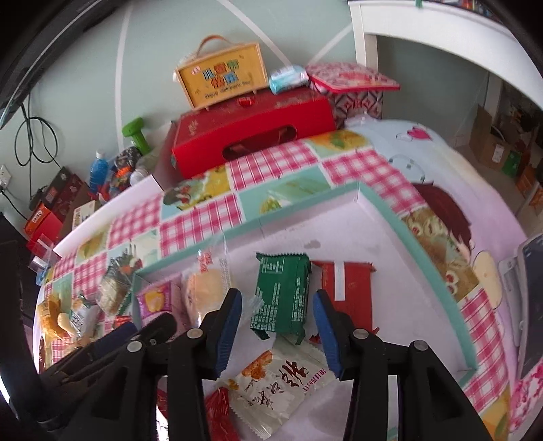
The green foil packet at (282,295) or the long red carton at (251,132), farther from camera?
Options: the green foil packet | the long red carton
the long red carton

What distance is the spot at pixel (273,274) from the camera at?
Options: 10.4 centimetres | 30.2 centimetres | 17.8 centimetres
17.8 centimetres

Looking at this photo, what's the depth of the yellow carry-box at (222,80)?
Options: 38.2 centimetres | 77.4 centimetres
38.2 centimetres

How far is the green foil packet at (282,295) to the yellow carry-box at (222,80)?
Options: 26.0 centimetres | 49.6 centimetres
49.6 centimetres

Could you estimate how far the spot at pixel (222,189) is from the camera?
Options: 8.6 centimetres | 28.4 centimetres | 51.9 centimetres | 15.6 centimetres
28.4 centimetres

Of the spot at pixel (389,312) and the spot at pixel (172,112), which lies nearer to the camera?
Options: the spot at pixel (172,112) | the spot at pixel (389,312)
the spot at pixel (389,312)

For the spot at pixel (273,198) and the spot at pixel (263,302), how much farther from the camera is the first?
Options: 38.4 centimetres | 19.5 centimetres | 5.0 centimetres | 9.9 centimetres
9.9 centimetres

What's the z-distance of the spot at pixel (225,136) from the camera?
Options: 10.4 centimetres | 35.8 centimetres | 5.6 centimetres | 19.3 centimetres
35.8 centimetres

